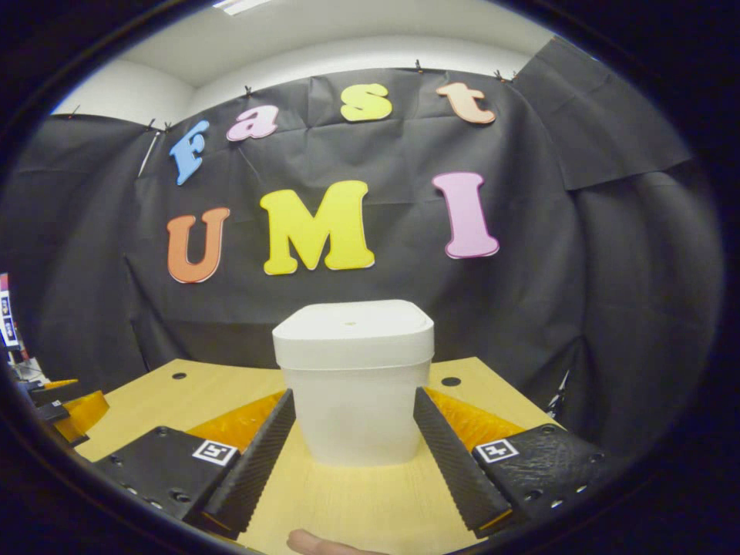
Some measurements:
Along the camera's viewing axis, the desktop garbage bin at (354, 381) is 26.9 centimetres out.
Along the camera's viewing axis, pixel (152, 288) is 71.1 centimetres out.
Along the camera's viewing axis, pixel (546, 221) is 65.4 centimetres out.
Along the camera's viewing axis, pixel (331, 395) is 27.3 centimetres out.
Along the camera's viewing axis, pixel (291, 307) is 73.2 centimetres out.
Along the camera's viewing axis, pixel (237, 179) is 73.0 centimetres out.
